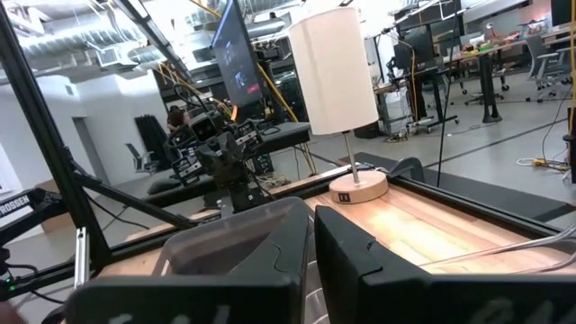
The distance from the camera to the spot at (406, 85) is 421.8 centimeters.
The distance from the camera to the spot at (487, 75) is 381.2 centimeters.
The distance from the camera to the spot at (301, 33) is 60.1 centimeters.
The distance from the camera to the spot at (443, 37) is 413.7 centimeters.
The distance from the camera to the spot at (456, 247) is 42.2 centimeters.
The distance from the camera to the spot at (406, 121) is 426.6 centimeters.
